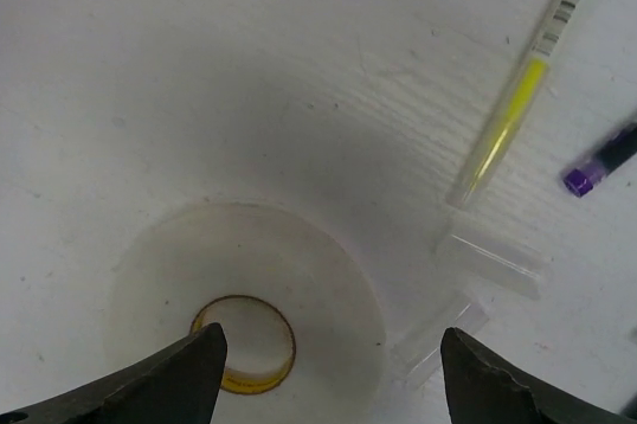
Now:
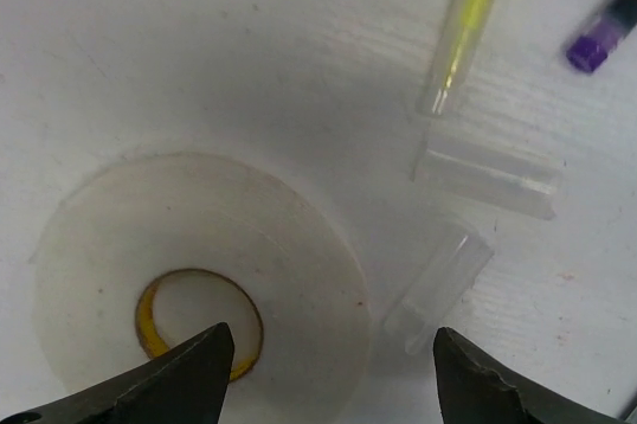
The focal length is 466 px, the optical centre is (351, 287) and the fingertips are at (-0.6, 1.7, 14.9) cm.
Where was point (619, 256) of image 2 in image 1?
[585, 335]
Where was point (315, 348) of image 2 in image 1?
[335, 375]
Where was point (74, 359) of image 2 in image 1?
[128, 356]
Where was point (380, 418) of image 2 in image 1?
out of view
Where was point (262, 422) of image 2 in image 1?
out of view
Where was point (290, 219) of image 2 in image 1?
[334, 269]
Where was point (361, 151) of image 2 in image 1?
[398, 224]
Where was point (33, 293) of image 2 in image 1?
[107, 295]
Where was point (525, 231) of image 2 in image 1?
[515, 306]
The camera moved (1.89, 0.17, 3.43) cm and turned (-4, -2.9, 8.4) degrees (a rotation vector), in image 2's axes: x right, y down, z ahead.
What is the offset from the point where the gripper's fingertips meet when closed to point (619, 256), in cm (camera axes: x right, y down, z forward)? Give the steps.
Same point in image 1: (585, 335)
Lens distortion: small
Without the rotation = (585, 335) rotated by (4, 2.9, -8.4) degrees = (617, 266)
Parallax in y = 266 - 256 = 10 px
Pixels from centre = 266 - 287 = -21 px
Depth = (focal length * move down - pixels from centre * move ahead) / parallax = (466 * 0.17 - (-21) * 3.43) / 10 = (79.22 - (-72.03)) / 10 = 151.25 / 10 = 15.1 cm
Right of the camera = (x - centre x) * depth / focal length = (619 - 351) * 15.1 / 466 = 8.7 cm
Down from the camera = (y - centre y) * depth / focal length = (256 - 287) * 15.1 / 466 = -1.0 cm
Offset = (right, down, depth) - fingertips = (8.7, -1.0, 15.1) - (-0.6, 1.7, 14.9) = (9.3, -2.7, 0.2) cm
Would the fingertips close on that exact spot? no
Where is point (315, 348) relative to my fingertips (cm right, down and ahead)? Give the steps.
Same point in image 1: (335, 375)
Lens distortion: small
Without the rotation = (335, 375) rotated by (4, 2.9, -8.4) degrees = (369, 341)
Parallax in x = 369 - 315 = 54 px
Pixels from centre = 369 - 351 = 18 px
Depth = (focal length * move right - pixels from centre * move ahead) / parallax = (466 * 1.89 - 18 * 3.43) / 54 = (880.74 - 61.74) / 54 = 819 / 54 = 15.2 cm
Right of the camera = (x - centre x) * depth / focal length = (315 - 351) * 15.2 / 466 = -1.2 cm
Down from the camera = (y - centre y) * depth / focal length = (348 - 287) * 15.2 / 466 = 2.0 cm
Offset = (right, down, depth) - fingertips = (-1.2, 2.0, 15.2) - (-0.6, 1.7, 14.9) = (-0.6, 0.3, 0.3) cm
Would the fingertips close on that exact spot? yes
